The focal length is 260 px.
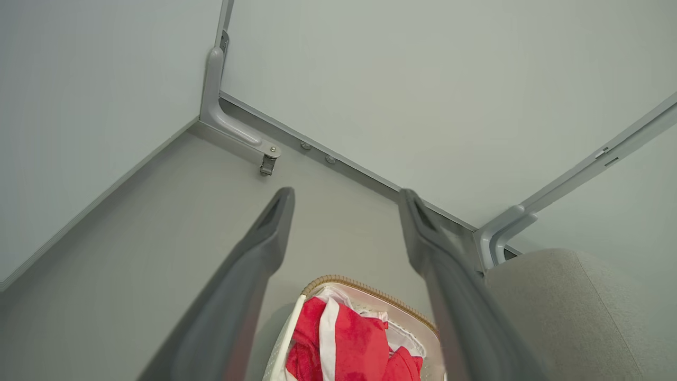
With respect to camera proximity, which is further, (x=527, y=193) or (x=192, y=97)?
(x=527, y=193)

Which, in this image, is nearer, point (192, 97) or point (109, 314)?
point (109, 314)

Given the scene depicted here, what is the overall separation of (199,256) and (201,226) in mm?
68

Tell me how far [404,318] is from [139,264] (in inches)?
18.84

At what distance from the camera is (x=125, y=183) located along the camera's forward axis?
51.1 cm

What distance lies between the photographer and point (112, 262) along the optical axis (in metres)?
0.420

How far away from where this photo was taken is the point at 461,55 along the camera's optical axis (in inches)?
21.79

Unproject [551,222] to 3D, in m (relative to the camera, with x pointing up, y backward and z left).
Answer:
(-0.132, -0.818, -0.688)

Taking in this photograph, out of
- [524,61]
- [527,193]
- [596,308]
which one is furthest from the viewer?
[527,193]

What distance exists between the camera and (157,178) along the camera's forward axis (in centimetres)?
55.1

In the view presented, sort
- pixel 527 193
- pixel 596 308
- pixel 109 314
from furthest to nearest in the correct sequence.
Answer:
pixel 527 193 → pixel 596 308 → pixel 109 314

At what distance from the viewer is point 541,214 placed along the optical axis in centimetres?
80.4

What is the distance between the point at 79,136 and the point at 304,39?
0.460m

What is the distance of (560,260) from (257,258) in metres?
0.703

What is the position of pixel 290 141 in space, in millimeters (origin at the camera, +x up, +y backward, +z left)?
(132, -836, 157)

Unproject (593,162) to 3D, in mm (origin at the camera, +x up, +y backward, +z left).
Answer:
(51, -663, -680)

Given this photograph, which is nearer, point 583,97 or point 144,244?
point 144,244

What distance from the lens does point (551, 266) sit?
1.787ft

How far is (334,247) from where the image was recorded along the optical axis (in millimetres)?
650

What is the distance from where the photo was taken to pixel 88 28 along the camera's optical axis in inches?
9.63

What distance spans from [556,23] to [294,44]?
54.1 centimetres

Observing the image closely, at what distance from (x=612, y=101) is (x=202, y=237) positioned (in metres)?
0.948

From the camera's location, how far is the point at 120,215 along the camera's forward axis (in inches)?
18.54
